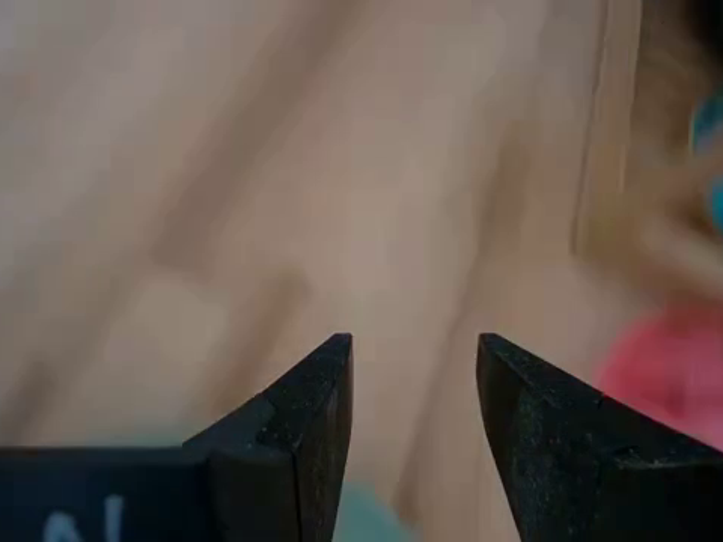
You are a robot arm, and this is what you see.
Pixel column 143, row 167 — depth? [mm] Answer in JSON.
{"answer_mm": 227}

For the log: distance between pixel column 678, row 419 and pixel column 527, row 307? [mm] Answer in JSON.
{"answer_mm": 104}

What's farther from the viewpoint: pixel column 678, row 419 or pixel column 2, row 300? Answer in JSON.
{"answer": "pixel column 678, row 419"}

Depth to pixel column 14, row 107, please. [mm] Answer in JSON.
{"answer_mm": 221}

What is the depth value of pixel column 431, row 300? [mm] Answer in JSON.
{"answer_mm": 243}

How far does the camera sit from pixel column 527, row 307? [mm] Answer in JSON.
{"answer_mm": 257}

